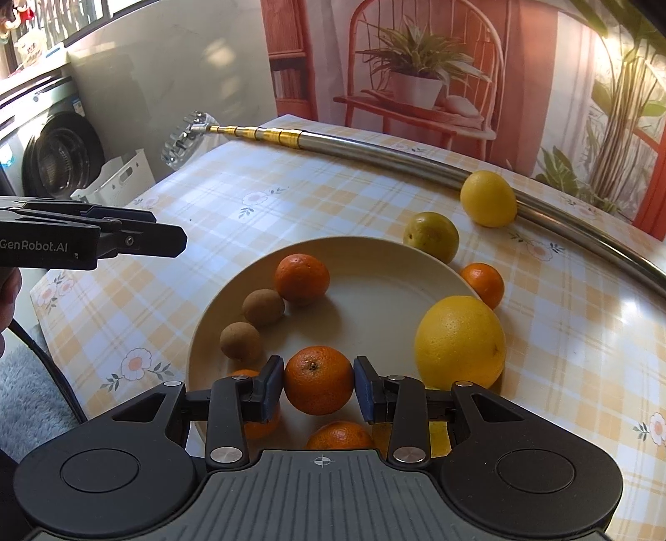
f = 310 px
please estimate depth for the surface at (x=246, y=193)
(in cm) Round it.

36 centimetres

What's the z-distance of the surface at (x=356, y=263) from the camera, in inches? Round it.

9 inches

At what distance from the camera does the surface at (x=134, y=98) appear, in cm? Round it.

99 centimetres

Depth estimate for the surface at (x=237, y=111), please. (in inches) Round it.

44 inches

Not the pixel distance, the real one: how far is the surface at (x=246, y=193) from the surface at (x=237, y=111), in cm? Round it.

103 centimetres

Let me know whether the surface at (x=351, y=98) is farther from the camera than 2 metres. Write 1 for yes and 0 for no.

0

